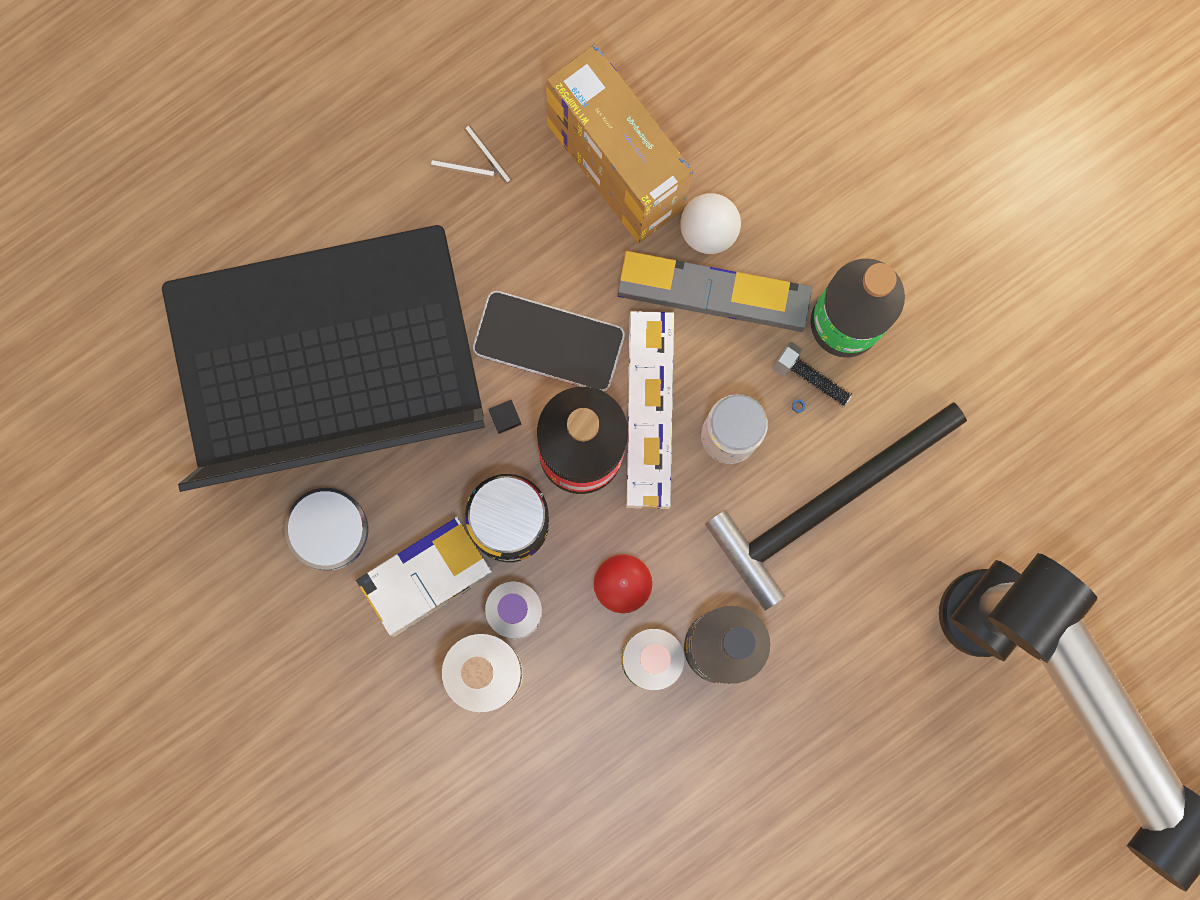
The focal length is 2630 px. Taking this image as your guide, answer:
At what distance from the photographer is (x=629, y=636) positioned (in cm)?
274.9

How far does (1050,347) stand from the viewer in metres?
2.78

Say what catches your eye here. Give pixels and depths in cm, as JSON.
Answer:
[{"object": "can", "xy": [326, 529], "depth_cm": 271.9}, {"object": "laptop", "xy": [322, 356], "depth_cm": 275.8}]

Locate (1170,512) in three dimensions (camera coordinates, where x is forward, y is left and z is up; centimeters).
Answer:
(276.8, -60.1, -6.6)

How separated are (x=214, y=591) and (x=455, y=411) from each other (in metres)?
0.31

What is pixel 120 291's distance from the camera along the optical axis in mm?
2773

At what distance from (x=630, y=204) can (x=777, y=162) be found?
0.23 metres

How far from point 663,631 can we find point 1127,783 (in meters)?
0.49

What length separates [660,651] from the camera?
260.4 cm

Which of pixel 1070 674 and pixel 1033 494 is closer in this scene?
pixel 1070 674

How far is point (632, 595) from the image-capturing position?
2.70 m

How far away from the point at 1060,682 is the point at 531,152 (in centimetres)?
81.6

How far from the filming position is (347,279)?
2765mm

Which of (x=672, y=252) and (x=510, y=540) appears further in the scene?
(x=672, y=252)

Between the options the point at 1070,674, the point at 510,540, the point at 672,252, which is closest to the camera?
the point at 1070,674

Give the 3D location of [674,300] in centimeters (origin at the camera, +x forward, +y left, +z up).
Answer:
(274.7, -7.8, 15.6)

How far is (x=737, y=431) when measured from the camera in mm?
2620

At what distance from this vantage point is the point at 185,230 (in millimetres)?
2779
